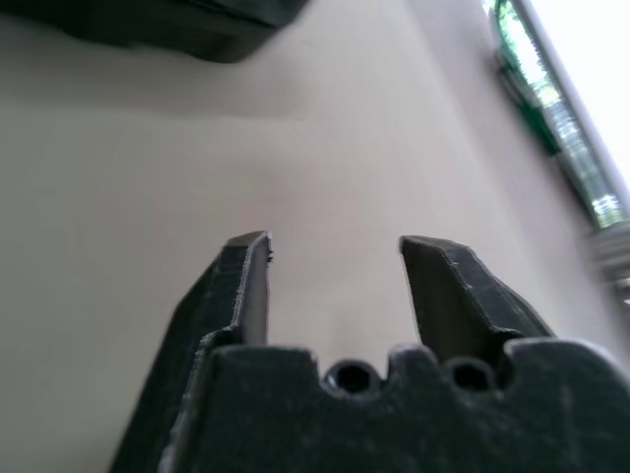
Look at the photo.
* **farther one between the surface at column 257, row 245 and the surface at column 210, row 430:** The surface at column 257, row 245.
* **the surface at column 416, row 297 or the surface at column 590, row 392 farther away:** The surface at column 416, row 297.
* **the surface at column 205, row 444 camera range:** 0.051 m.
